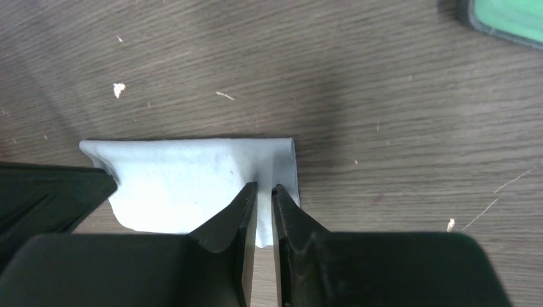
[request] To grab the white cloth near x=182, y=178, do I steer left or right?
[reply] left
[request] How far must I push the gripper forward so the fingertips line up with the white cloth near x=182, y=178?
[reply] 15mm
